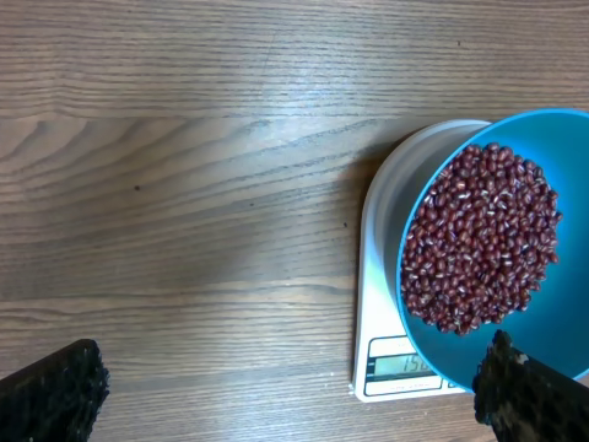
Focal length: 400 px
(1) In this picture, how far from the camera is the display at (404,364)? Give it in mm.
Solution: Approx. 316 millimetres.
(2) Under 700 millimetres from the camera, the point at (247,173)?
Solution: Yep.
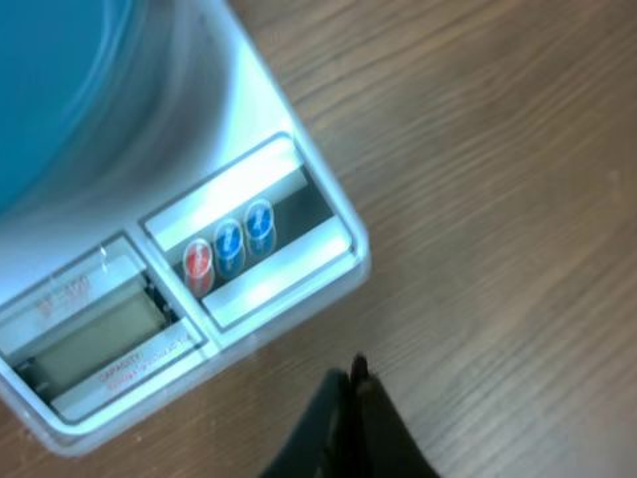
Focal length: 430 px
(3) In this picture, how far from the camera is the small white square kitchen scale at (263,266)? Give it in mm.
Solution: Approx. 179 millimetres.
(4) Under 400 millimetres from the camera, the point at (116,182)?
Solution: Yep.
